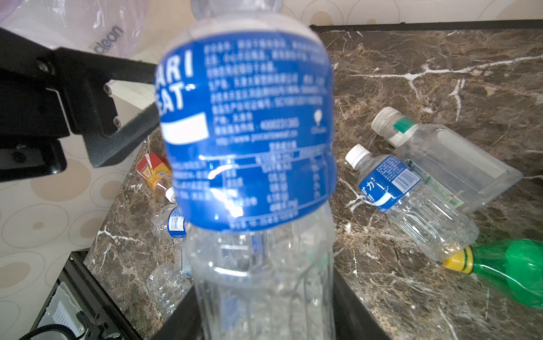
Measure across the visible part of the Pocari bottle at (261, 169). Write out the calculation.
Physical span ≈ 5.0 cm
Opposite edges: (172, 172), (335, 167)
Span in pixels = √((335 - 172)² + (172 - 167)²) = 163 px
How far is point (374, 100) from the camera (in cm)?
34.1
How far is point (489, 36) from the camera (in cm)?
30.3
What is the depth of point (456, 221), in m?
0.21
